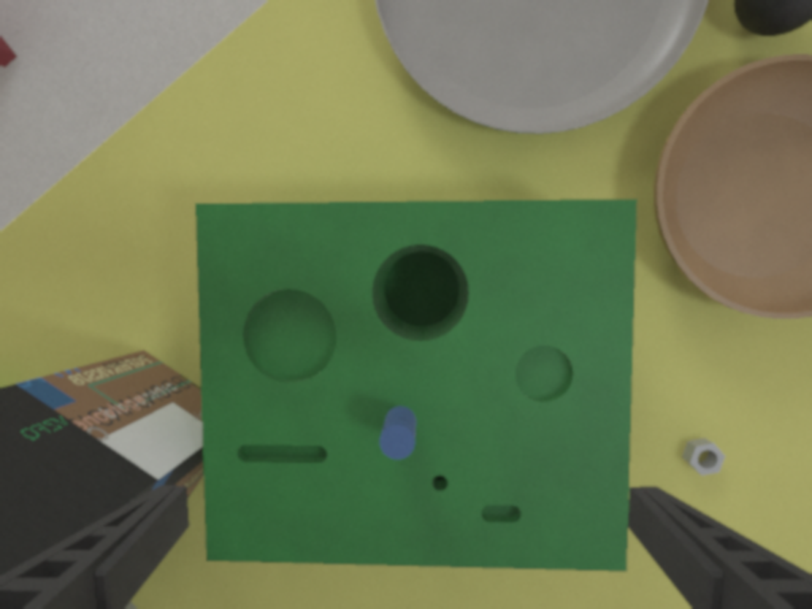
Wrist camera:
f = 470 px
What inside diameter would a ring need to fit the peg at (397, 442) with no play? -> Approximately 1.3 cm.
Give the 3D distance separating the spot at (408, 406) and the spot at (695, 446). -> Approximately 16.7 cm.
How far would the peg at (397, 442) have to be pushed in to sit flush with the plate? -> Approximately 2.4 cm.
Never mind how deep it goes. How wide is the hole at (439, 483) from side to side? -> Approximately 0.7 cm.
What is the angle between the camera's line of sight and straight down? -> Approximately 4 deg.
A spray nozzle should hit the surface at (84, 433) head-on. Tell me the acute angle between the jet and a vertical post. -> Approximately 90 deg.
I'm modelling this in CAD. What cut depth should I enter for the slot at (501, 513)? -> Approximately 0.5 cm.
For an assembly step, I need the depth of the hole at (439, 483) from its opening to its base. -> Approximately 1.0 cm.
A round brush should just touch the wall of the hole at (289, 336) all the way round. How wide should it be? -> Approximately 4.0 cm.
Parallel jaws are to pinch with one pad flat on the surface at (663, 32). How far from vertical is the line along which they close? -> Approximately 26 deg.
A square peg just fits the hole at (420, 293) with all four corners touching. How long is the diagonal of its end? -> Approximately 4.0 cm.
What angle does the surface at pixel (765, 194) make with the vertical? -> Approximately 90 deg.
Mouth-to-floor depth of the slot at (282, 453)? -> Approximately 0.6 cm.
